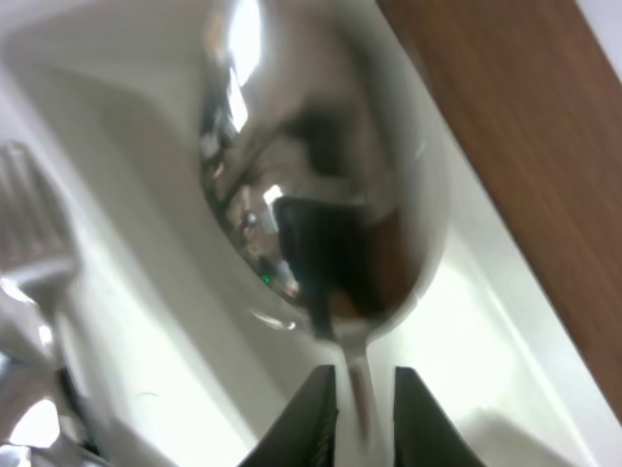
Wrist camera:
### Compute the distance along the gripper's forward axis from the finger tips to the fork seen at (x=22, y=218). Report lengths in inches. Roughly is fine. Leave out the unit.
3

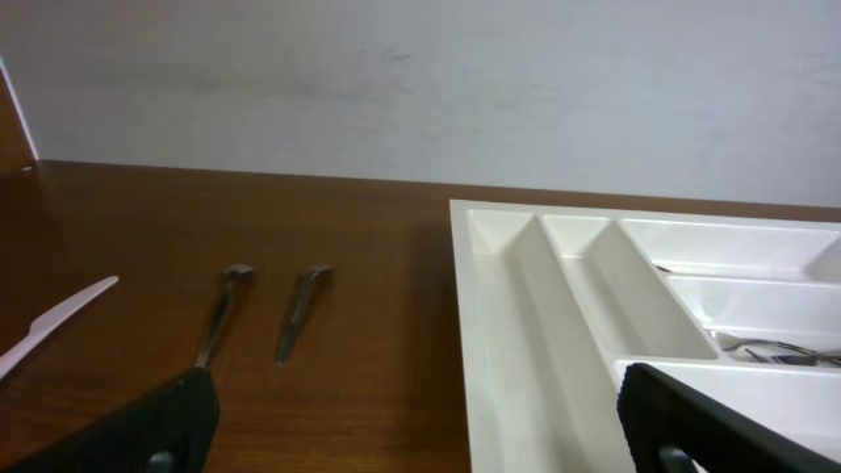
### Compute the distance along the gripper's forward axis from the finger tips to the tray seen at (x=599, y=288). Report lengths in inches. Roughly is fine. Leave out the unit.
11

